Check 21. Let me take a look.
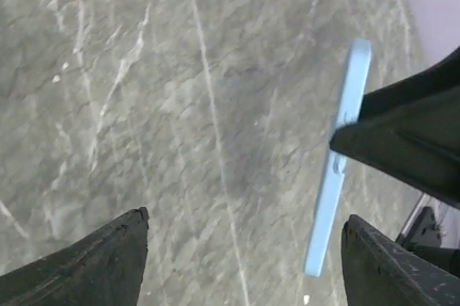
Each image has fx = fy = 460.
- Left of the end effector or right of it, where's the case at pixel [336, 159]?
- I'd say right.
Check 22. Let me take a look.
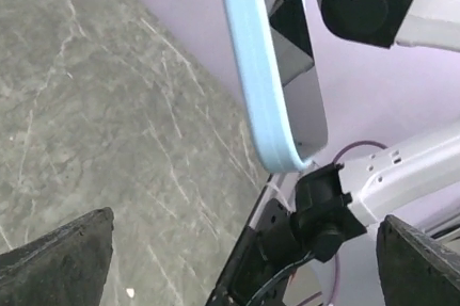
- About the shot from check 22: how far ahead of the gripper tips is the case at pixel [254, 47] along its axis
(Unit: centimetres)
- 3 cm ahead.
